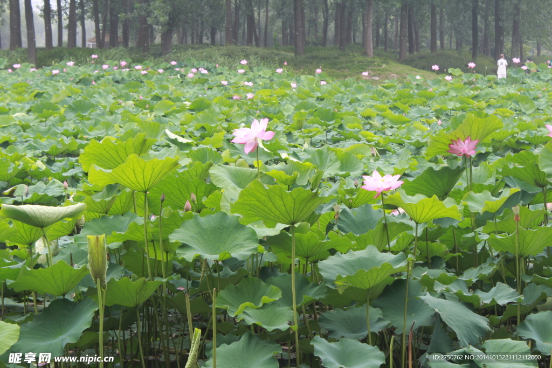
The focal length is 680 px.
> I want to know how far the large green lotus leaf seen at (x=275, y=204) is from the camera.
2.99 m
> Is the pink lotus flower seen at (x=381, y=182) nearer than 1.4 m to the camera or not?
no
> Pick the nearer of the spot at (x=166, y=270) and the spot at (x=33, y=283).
the spot at (x=33, y=283)
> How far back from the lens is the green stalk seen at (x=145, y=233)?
3.18 m
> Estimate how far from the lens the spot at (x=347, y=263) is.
3.10 m
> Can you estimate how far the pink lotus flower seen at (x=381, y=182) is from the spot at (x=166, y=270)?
1.21 m
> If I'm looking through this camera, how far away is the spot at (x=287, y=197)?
2.94 m
